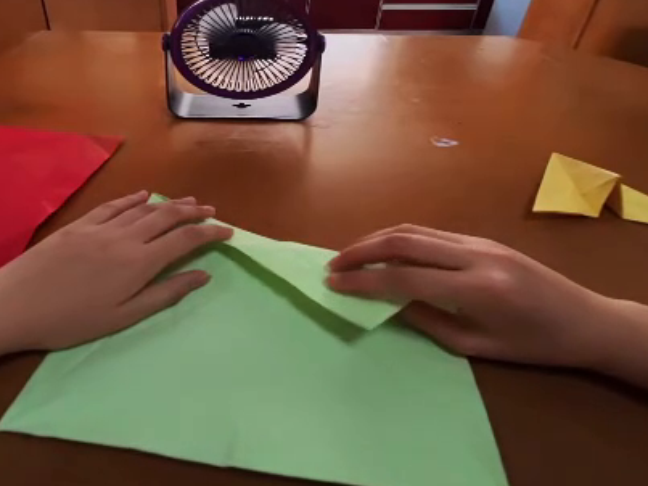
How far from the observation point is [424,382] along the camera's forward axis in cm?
29.2

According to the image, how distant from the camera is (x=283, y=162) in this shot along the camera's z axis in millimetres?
464

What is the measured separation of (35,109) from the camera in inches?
19.72

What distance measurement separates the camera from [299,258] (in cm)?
33.3

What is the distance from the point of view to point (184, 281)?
314mm

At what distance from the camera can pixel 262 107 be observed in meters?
0.54

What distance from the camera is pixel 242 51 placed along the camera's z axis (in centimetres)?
46.5

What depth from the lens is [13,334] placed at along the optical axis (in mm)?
250

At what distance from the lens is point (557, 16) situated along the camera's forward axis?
1.84m
